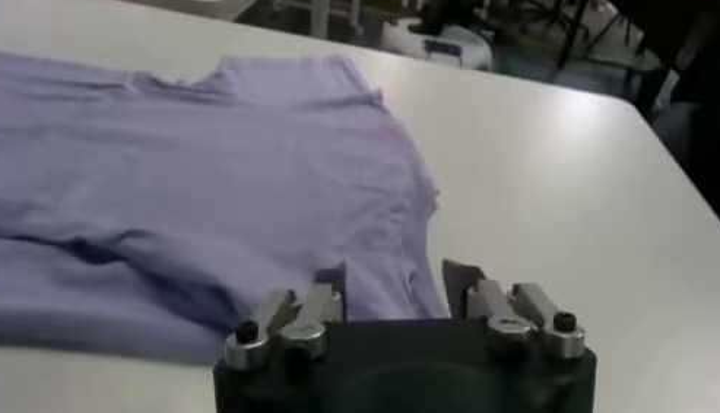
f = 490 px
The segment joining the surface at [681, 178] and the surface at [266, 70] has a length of 461mm.
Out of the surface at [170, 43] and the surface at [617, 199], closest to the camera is the surface at [617, 199].
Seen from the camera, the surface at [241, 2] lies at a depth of 818mm.
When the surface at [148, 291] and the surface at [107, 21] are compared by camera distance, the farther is the surface at [107, 21].
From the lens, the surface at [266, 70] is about 547mm away.
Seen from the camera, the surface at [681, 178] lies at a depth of 475mm.
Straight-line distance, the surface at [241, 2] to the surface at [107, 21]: 267mm.
